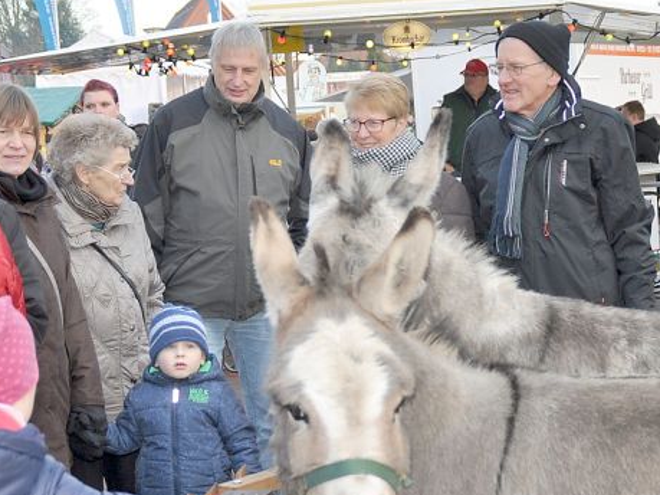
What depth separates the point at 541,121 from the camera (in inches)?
191

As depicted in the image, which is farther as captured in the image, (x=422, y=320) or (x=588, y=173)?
(x=588, y=173)

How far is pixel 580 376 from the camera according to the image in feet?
11.3

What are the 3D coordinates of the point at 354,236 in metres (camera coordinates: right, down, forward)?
(0.09, -0.04, 4.04)

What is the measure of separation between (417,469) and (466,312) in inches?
46.3

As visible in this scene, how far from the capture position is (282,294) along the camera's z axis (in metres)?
2.91

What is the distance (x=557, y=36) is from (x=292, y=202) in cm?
162

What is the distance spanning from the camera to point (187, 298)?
218 inches

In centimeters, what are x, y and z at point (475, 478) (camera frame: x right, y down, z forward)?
(38, 61, 285)

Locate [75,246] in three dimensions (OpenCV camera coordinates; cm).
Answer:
(-113, 0, 504)

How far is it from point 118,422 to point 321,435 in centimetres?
266

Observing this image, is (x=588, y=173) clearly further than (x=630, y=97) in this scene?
No

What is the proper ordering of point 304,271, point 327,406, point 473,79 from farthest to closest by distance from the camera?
point 473,79 → point 304,271 → point 327,406

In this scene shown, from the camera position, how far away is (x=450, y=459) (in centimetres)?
289

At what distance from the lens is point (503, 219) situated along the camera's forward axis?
4964 mm

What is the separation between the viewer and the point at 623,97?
733 inches

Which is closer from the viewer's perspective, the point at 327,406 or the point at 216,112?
the point at 327,406

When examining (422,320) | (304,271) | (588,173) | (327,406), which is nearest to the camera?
(327,406)

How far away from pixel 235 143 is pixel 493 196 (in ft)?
4.34

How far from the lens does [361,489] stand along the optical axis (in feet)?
8.17

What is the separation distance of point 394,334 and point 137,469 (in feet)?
8.23

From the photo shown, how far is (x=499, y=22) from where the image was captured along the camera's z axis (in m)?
12.4

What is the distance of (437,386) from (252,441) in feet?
7.28
